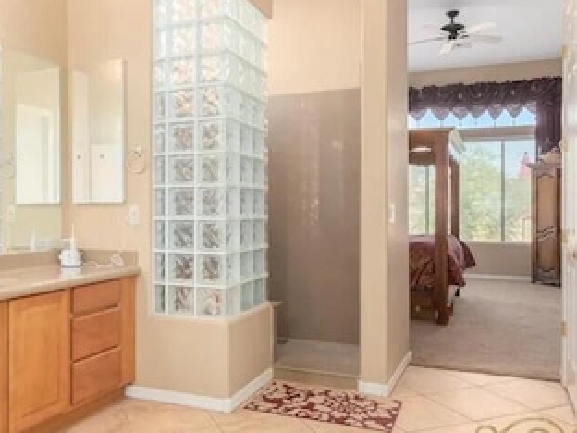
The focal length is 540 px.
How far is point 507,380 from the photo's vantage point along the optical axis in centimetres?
387

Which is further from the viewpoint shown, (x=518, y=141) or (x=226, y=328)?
(x=518, y=141)

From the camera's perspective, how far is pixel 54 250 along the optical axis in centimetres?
334

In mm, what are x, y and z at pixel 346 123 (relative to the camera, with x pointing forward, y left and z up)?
(4564, -473, 788)

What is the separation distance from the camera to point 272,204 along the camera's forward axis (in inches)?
191

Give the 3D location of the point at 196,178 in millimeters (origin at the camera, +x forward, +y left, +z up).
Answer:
(3153, 553, 226)

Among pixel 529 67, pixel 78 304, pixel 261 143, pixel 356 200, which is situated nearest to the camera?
pixel 78 304

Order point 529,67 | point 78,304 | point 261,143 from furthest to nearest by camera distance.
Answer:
point 529,67, point 261,143, point 78,304

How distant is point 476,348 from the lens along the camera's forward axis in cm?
467

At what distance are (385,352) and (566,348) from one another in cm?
118

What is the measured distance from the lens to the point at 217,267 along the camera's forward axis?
3165 millimetres

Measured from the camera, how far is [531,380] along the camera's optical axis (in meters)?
3.87

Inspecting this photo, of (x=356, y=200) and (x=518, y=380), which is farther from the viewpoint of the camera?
(x=356, y=200)

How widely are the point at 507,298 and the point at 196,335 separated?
17.1 feet

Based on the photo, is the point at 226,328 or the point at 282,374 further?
the point at 282,374

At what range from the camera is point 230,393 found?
312cm

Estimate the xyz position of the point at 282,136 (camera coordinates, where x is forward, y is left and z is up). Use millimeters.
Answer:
(4771, 74, 716)

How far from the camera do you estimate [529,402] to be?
3.46 m

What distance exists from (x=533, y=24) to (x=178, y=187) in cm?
547

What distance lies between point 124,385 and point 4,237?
1151mm

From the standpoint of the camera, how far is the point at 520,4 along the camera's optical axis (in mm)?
6027

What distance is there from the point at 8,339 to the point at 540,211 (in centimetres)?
766

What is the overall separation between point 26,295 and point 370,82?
7.68 feet
